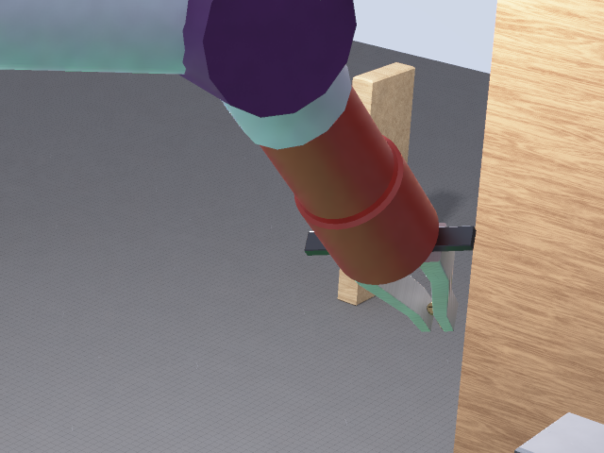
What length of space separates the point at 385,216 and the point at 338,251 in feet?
0.12

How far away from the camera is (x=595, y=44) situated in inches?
99.30

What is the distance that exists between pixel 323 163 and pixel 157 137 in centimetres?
415.6

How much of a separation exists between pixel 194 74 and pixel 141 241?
349.7 cm

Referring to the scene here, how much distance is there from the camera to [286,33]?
79.0 cm

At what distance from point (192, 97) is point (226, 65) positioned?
461.3 centimetres

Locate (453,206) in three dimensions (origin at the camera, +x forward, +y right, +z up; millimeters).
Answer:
(4623, 386, 52)

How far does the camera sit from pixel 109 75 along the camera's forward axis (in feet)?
18.15

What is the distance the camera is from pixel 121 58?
30.96 inches

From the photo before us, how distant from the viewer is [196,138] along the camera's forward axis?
197.57 inches

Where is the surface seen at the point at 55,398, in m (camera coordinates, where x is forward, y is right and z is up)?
(3.486, -0.475, -0.331)

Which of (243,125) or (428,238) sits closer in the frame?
(243,125)

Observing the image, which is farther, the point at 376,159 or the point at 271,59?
the point at 376,159

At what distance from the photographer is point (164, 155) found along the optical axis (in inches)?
191.63

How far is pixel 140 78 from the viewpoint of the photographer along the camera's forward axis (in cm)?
552.4

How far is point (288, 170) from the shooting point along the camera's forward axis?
2.903 ft

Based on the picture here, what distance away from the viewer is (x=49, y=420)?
340.0 centimetres

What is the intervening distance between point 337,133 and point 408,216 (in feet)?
0.28

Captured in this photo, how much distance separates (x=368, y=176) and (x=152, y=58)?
6.02 inches

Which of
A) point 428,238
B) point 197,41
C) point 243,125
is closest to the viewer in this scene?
point 197,41

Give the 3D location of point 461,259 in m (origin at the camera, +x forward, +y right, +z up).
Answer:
(4.286, 0.378, -0.077)

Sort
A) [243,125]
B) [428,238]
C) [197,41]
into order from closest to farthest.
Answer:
1. [197,41]
2. [243,125]
3. [428,238]
